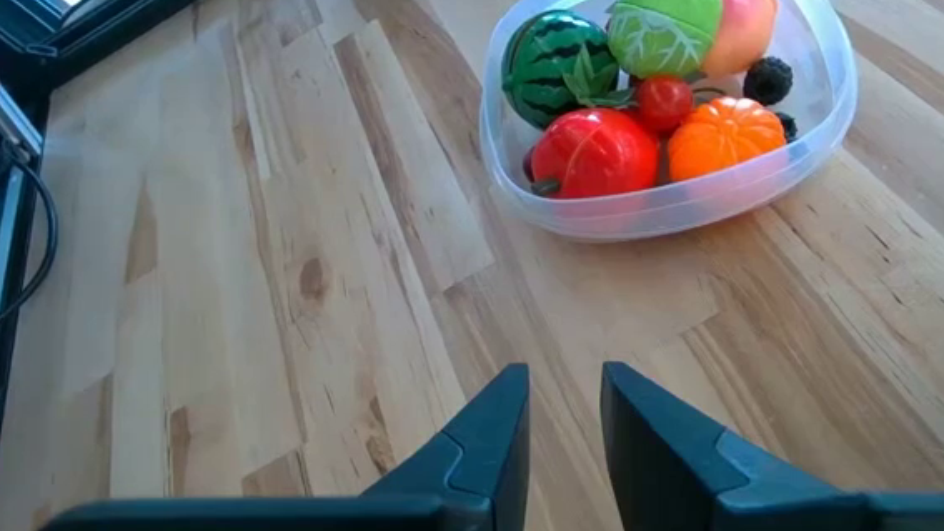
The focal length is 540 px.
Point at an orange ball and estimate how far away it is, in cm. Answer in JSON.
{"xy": [730, 132], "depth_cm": 25.4}
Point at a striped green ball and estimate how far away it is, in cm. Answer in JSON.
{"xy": [548, 42], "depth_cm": 28.1}
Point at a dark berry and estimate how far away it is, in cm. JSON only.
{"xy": [770, 75], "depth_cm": 27.7}
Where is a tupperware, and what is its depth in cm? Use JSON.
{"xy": [678, 207], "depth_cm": 25.0}
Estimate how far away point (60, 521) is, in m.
0.035
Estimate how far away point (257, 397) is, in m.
0.314
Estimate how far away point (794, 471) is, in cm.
6.4
